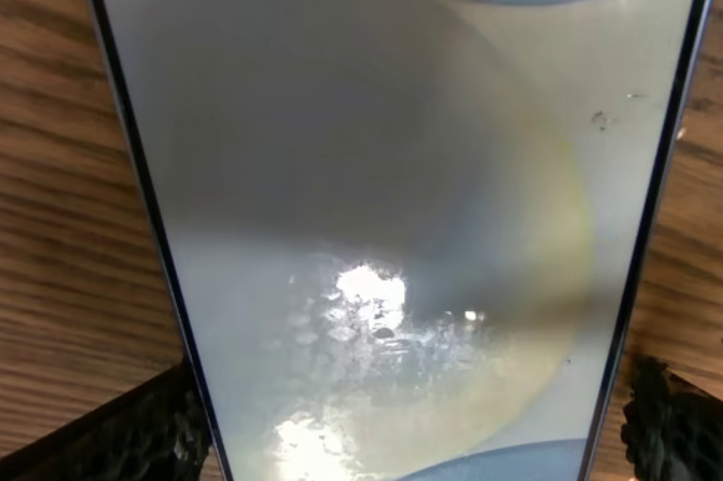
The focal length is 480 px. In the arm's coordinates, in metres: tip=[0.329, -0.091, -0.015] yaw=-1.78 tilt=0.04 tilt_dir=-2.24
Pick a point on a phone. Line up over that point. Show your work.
Phone: at (400, 109)
Spot straight below the gripper: (421, 388)
Gap right in the picture ≈ -0.004 m
Gap up in the picture ≈ 0.056 m
Picture right, in the arm's axes = (cos(yaw), sin(yaw)) = (cos(-1.78), sin(-1.78)) = (-0.208, -0.978)
Picture up, in the arm's axes = (-sin(yaw), cos(yaw)) = (0.978, -0.208)
Move = gap right × picture right + gap up × picture up = -0.004 × (-0.208, -0.978) + 0.056 × (0.978, -0.208) = (0.056, -0.008) m
New position = tip + move = (0.329, -0.091) + (0.056, -0.008) = (0.385, -0.099) m
Distance to move = √(0.056² + (-0.008)²) = 0.057 m
Lined up before the move (within 0.02 m)? 0.057 ≥ 0.02, so no
